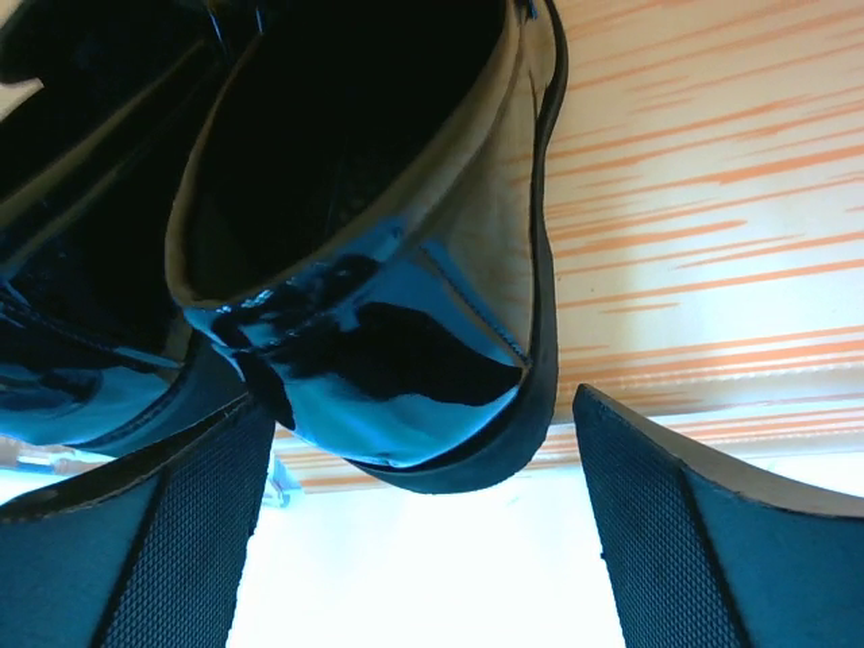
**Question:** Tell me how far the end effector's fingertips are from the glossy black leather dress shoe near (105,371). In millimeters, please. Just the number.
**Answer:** 92

